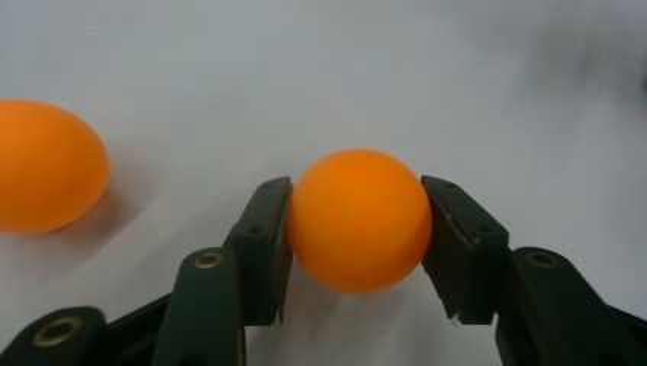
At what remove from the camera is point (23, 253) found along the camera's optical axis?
0.350 feet

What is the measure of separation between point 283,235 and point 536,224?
130mm

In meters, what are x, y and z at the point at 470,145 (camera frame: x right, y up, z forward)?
(0.076, 0.020, 0.171)

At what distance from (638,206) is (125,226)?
242 mm

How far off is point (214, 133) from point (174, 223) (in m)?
0.045

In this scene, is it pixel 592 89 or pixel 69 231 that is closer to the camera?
pixel 69 231

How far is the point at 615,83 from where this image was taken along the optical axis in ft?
0.760

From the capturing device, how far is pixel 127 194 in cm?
12.4

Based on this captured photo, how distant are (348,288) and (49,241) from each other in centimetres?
10.3

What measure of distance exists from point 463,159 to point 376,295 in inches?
3.36

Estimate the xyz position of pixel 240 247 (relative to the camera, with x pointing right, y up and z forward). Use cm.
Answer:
(-1.8, -1.4, 7.1)

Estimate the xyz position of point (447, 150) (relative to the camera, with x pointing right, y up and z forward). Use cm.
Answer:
(6.2, 1.7, 16.6)

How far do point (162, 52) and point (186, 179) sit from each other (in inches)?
3.06

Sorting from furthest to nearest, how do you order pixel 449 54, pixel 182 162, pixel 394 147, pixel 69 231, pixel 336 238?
pixel 449 54 > pixel 394 147 > pixel 182 162 > pixel 69 231 > pixel 336 238

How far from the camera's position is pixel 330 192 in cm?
7.8

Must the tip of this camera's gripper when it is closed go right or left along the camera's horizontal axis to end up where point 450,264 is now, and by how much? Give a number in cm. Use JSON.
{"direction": "right", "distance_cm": 2.0}

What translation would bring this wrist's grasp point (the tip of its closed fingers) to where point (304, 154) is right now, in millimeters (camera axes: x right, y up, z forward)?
(-18, 20, 35)

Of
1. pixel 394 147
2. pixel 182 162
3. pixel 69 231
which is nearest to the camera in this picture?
pixel 69 231

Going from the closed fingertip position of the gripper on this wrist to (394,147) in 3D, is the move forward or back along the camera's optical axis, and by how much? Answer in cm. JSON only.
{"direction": "forward", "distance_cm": 4.7}

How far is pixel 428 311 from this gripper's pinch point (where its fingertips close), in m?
0.050

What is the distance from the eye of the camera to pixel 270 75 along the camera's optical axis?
171 mm

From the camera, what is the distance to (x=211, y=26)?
0.600ft

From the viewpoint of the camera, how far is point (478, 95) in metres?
0.194

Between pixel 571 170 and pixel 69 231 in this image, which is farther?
pixel 571 170

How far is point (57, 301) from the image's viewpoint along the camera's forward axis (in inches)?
4.00

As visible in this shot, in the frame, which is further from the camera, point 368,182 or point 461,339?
point 461,339

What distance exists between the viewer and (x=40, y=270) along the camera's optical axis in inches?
4.13
